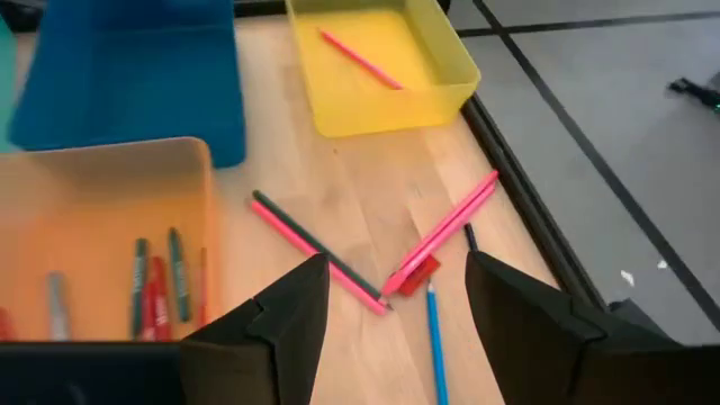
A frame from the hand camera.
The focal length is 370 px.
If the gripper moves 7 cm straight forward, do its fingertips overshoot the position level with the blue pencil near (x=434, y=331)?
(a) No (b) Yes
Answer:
a
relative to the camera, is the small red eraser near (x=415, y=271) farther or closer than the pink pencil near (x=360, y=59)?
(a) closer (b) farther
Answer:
a
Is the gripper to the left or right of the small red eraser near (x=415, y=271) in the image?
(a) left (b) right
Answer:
a
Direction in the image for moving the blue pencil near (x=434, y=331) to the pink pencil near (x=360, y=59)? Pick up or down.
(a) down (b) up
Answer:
b
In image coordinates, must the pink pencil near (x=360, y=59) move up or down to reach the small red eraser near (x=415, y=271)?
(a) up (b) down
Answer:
b
